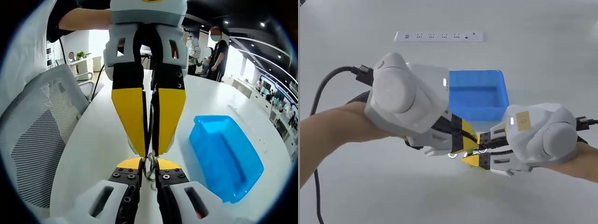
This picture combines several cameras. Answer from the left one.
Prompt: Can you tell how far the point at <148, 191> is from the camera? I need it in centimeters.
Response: 10.7 cm

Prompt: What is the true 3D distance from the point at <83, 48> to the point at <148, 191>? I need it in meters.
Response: 5.252 m

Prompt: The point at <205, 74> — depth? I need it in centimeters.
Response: 169.7 cm

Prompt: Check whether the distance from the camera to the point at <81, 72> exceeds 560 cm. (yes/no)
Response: no

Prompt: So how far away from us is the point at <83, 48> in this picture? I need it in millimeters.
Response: 3014 mm

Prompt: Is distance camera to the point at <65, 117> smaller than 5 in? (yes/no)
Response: no

